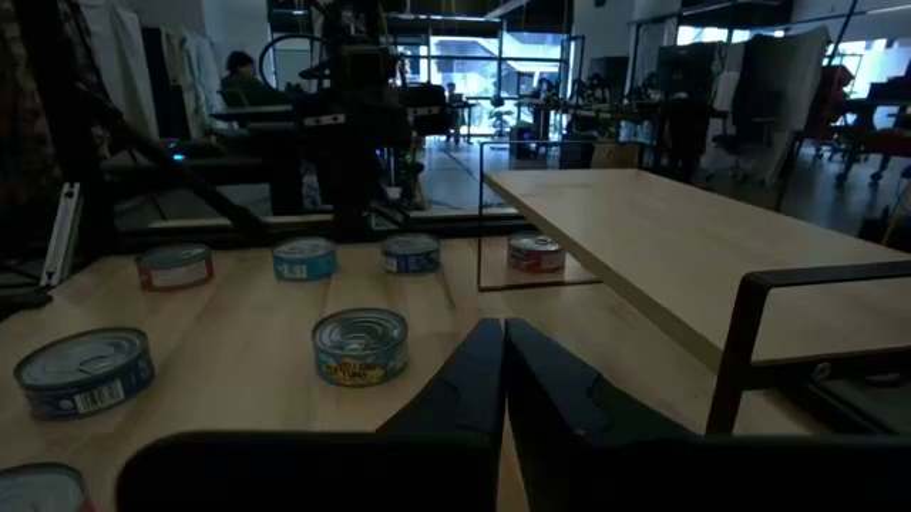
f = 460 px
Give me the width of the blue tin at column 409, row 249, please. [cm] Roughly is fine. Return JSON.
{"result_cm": 7}

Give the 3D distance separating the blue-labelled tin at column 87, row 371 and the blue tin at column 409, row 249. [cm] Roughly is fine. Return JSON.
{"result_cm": 36}

